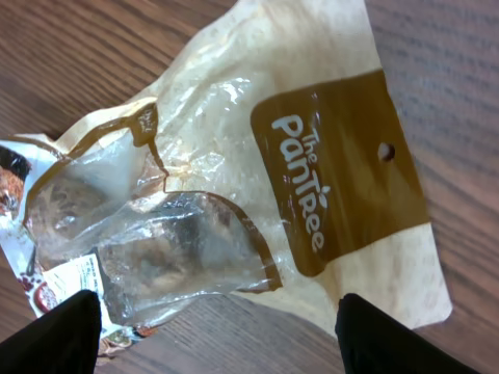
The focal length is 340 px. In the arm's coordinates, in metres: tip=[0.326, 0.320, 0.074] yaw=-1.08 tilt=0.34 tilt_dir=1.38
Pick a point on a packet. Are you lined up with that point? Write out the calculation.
Packet: at (218, 187)
Where the gripper would land: (256, 236)
Offset right in the image ≈ -0.019 m
Offset up in the image ≈ 0.020 m
Image right, in the arm's axes = (cos(yaw), sin(yaw)) = (cos(-1.08), sin(-1.08)) = (0.471, -0.882)
Image up, in the arm's axes = (-sin(yaw), cos(yaw)) = (0.882, 0.471)
Move = offset right × image right + offset up × image up = -0.019 × (0.471, -0.882) + 0.020 × (0.882, 0.471) = (0.009, 0.026) m
Goal = tip + move = (0.326, 0.320) + (0.009, 0.026) = (0.335, 0.346) m
Length of the move = √(0.009² + 0.026²) = 0.028 m
Lined up (within 0.02 m)? 0.028 ≥ 0.02, so no
